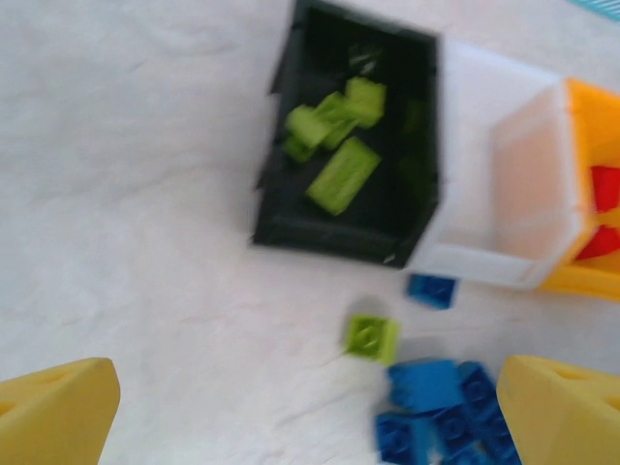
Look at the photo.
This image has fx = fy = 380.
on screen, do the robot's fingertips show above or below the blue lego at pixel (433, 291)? In the picture, the robot's fingertips are below the blue lego at pixel (433, 291).
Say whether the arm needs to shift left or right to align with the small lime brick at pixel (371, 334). The small lime brick at pixel (371, 334)? right.
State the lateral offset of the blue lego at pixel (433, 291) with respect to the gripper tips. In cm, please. 10.3 cm right or so.
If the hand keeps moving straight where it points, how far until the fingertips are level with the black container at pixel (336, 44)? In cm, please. 27.0 cm more.
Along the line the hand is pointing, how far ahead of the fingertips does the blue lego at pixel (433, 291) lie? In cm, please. The blue lego at pixel (433, 291): 18.4 cm.
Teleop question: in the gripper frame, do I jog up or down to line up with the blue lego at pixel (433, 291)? It's down.
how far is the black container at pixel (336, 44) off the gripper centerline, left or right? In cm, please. Best guess: 2.6 cm right.
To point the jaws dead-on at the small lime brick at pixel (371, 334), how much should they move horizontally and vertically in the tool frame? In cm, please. Shift 4.9 cm right and 11.6 cm down.
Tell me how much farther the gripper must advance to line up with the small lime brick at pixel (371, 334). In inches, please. Looks like 5.9 in.
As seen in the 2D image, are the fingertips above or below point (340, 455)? In the 2D image, the fingertips are above point (340, 455).
